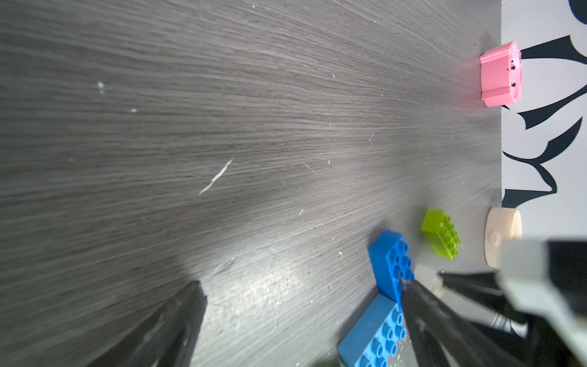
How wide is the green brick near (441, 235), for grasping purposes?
It measures about 3.5 centimetres.
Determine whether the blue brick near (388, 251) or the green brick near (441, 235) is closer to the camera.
The blue brick is the nearer one.
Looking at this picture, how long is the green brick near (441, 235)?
It measures roughly 6.6 centimetres.
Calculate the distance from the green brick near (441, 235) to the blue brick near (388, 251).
Best guess: 10.4 centimetres.
